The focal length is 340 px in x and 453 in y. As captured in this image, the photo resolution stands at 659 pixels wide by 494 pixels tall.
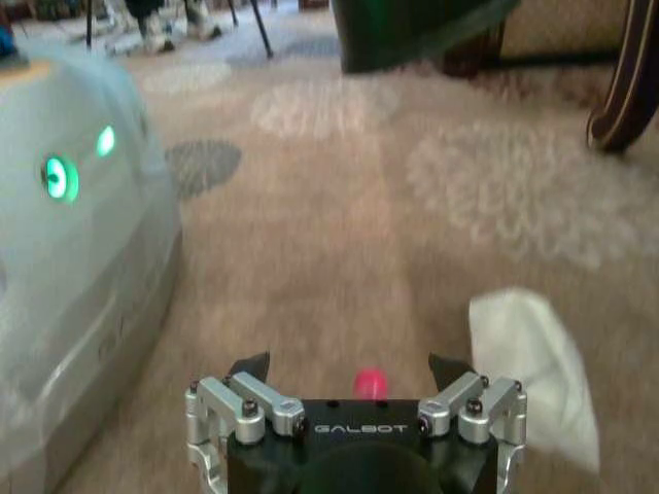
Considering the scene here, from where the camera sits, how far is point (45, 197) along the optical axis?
26.4 cm

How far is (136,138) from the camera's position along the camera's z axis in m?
0.373

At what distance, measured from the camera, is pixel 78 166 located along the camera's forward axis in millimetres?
290
